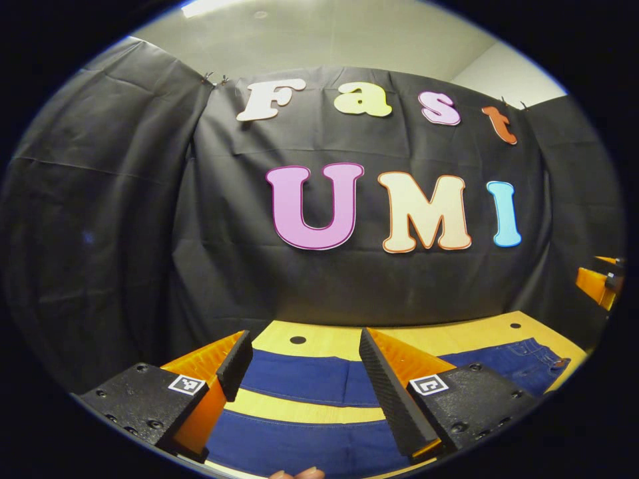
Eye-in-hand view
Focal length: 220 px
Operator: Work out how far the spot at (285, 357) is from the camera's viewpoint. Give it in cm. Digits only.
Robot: 48.7
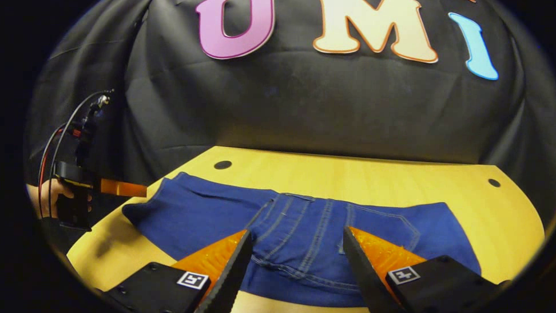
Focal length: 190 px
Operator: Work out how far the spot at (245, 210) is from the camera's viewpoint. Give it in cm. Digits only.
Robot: 37.3
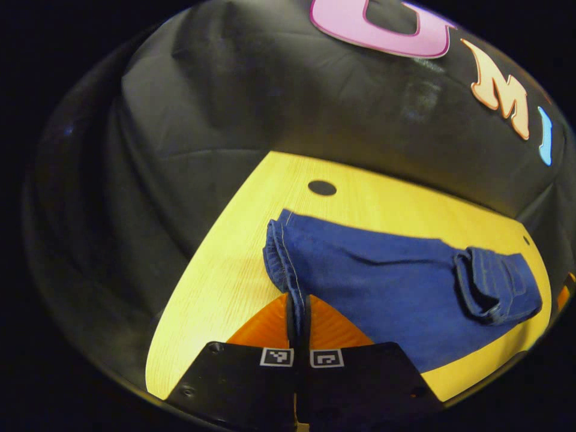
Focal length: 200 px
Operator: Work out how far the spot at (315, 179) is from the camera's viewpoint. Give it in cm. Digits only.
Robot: 37.9
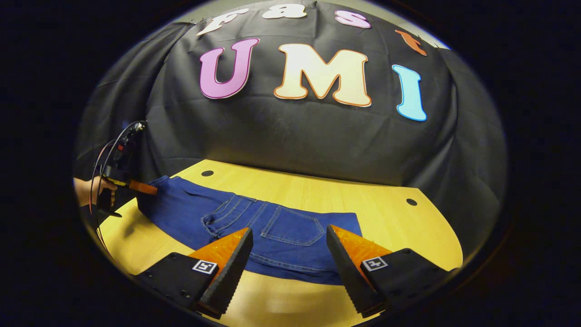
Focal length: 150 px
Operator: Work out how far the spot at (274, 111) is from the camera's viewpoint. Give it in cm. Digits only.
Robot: 57.5
